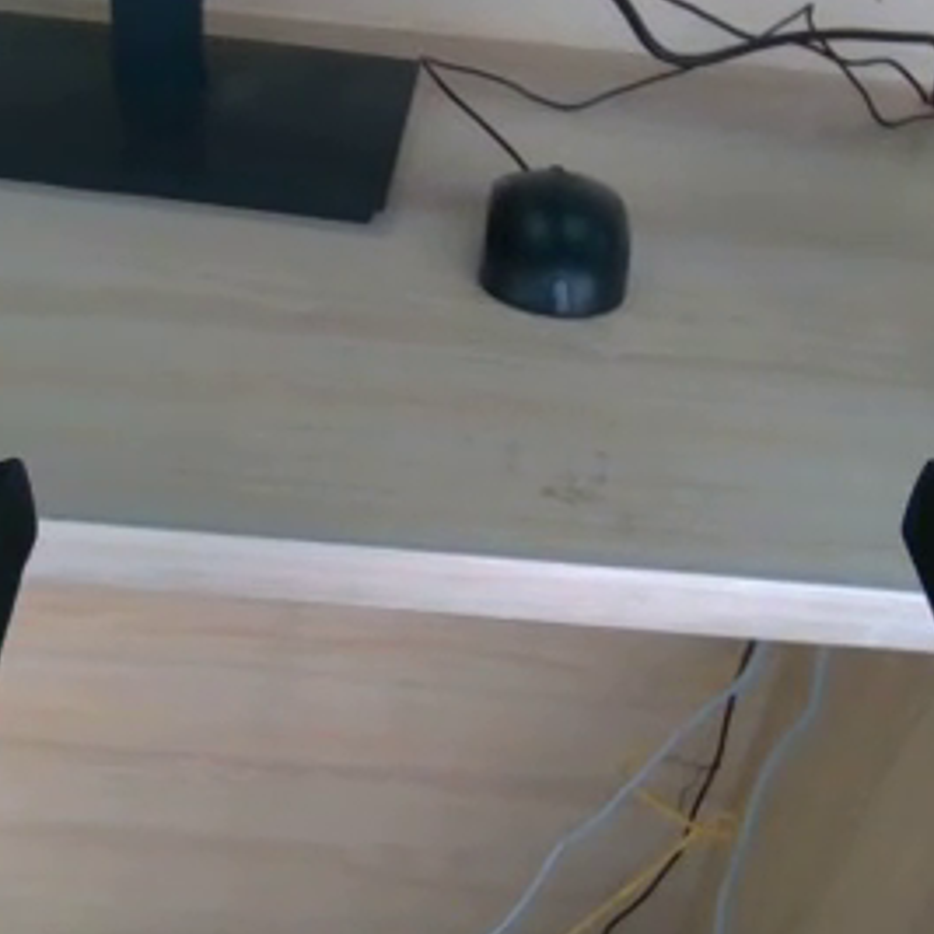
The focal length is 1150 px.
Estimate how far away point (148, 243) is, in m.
0.409
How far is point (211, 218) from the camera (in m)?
0.431
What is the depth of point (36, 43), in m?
0.544
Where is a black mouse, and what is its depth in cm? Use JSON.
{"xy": [554, 253], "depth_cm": 39.0}
